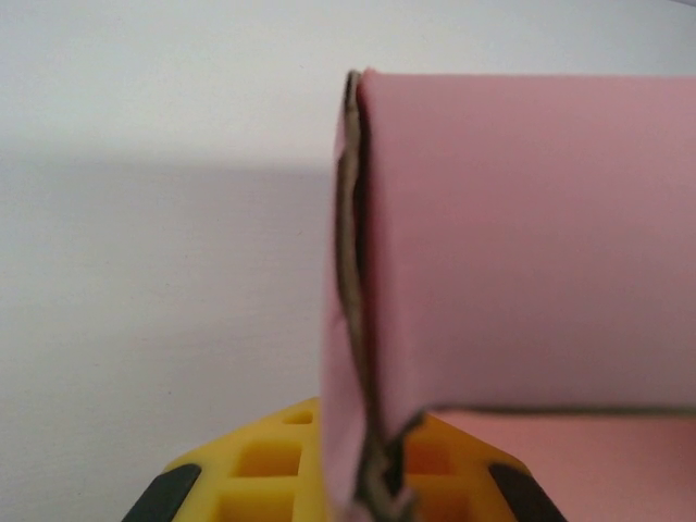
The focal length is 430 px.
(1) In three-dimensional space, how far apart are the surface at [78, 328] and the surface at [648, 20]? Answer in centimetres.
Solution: Approx. 65.7 cm
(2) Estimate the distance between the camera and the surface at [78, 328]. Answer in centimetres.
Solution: Approx. 16.7 cm
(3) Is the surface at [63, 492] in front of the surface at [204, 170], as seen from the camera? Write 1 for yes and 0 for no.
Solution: 1
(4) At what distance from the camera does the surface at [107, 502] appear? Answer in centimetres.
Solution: Approx. 14.5 cm
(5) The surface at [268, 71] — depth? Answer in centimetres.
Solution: Approx. 26.7 cm
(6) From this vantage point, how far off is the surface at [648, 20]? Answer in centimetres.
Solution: Approx. 50.4 cm
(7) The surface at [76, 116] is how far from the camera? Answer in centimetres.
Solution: Approx. 21.1 cm
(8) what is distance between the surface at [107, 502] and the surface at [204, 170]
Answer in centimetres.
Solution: Approx. 15.0 cm
